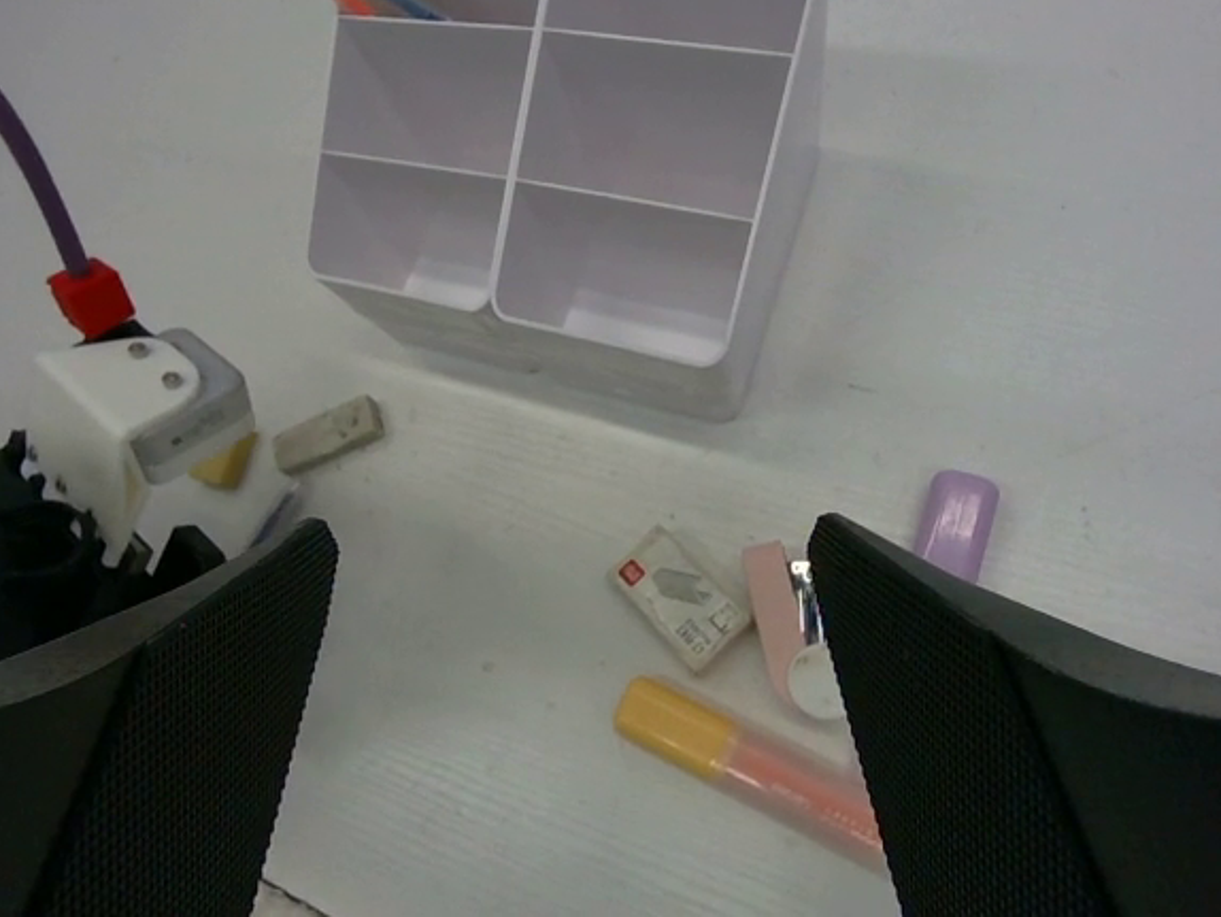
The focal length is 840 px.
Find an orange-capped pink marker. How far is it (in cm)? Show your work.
Location: (743, 758)
Edge pixels: (744, 791), (772, 736)
Size in the image = √((772 - 744)² + (791 - 736)²) = 62 px
Physical size ≈ 2.2 cm
Distance from the camera = focal length · physical size / size in the image = 840 · 2.2 / 62 = 29.8 cm
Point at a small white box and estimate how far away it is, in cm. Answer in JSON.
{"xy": [681, 594], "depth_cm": 32.3}
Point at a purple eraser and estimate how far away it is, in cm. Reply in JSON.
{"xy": [956, 518], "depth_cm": 30.3}
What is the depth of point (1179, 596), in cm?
29.0
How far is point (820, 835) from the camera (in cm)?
29.1
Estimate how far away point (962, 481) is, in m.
0.307
